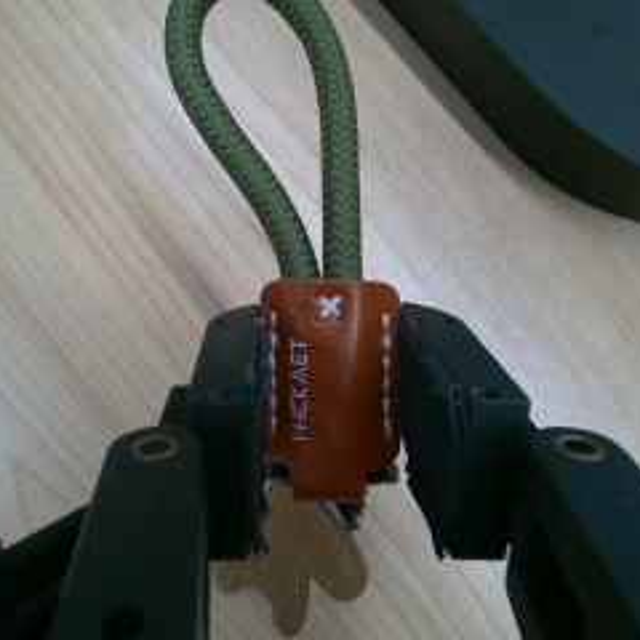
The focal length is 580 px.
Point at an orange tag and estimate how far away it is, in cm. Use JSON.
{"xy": [332, 414], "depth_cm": 9.7}
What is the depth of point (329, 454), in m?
0.097
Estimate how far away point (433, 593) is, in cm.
16.8
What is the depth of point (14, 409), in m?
0.178
